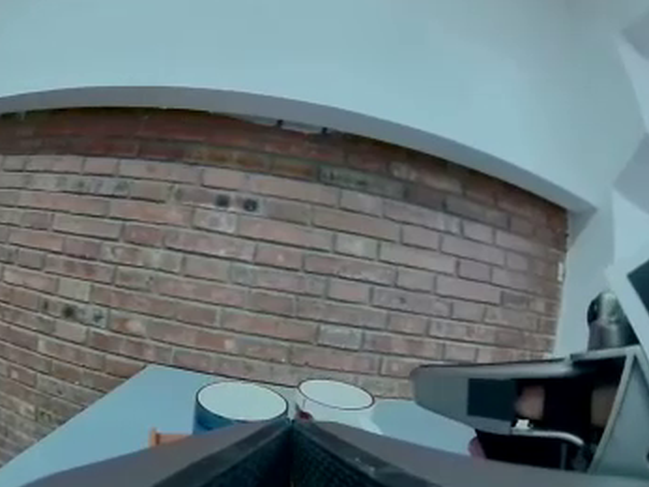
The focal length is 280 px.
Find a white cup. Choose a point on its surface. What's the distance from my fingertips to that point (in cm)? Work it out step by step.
Where the fingertips would meet: pixel (303, 416), depth ≈ 11.0 cm
White cup: pixel (322, 399), depth ≈ 26.2 cm
Ahead = object depth - fingertip depth = 26.2 - 11.0 = 15.2 cm
Right of the fingertips ≈ 2.9 cm
Down from the fingertips ≈ 5.7 cm
Total distance = √(ahead² + right² + down²) = √(15.2² + 2.9² + 5.7²) = 16.5 cm
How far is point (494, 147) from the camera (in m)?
0.57
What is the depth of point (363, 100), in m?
0.56
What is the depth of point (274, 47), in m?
0.55
